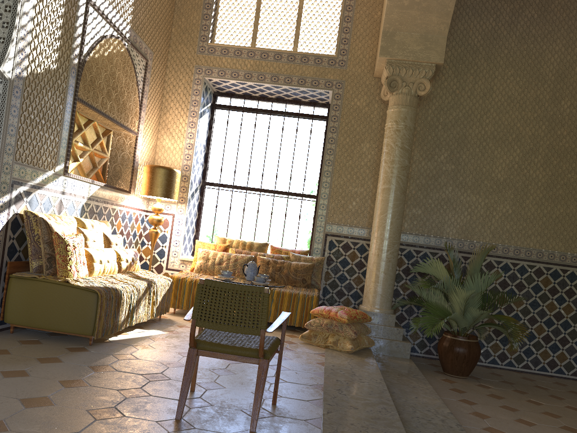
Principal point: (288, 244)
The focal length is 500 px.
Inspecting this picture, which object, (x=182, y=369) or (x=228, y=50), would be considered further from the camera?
(x=228, y=50)

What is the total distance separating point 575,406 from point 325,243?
5291 mm

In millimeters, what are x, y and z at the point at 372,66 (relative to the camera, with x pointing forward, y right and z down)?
(10564, 1772, -3758)

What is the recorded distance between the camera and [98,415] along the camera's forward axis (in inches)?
161

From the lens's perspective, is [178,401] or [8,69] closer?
[178,401]

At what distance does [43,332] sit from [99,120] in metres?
3.89

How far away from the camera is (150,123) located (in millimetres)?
10434

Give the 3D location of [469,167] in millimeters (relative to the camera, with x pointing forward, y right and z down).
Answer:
(10367, 3752, -1604)

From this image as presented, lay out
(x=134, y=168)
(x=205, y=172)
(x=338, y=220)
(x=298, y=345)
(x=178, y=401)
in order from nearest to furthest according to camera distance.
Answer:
(x=178, y=401), (x=298, y=345), (x=134, y=168), (x=338, y=220), (x=205, y=172)

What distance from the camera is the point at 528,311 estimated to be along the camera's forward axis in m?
10.2

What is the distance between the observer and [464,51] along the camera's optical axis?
1041 cm

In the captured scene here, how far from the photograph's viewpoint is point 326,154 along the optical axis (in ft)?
34.8

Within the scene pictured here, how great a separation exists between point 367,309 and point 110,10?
688 cm

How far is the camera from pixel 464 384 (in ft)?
27.9

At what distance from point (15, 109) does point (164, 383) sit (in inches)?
152

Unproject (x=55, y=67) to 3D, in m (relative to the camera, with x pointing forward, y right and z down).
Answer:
(6.86, -3.20, -2.43)

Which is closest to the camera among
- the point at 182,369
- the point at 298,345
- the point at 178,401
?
the point at 178,401

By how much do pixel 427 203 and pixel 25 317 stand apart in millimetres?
7684

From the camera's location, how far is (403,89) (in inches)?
378

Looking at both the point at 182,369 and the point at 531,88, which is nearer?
the point at 182,369

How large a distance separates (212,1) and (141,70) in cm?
254

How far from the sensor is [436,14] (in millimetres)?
9133

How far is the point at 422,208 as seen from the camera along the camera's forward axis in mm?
10434
